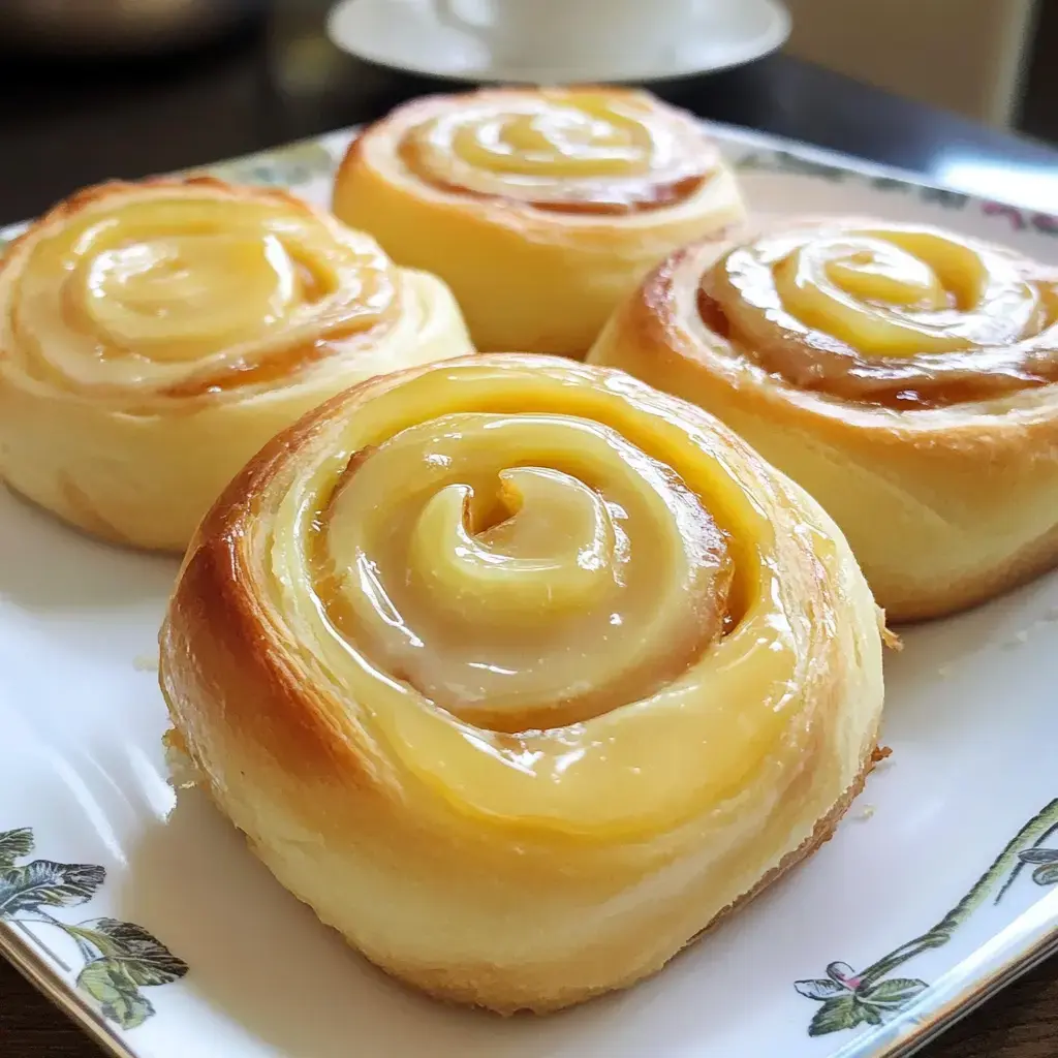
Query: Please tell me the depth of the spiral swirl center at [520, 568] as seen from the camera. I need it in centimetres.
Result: About 23.4 centimetres.
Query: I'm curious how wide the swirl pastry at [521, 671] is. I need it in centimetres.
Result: About 9.0 centimetres.
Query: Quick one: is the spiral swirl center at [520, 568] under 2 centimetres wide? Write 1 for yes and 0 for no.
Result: 0
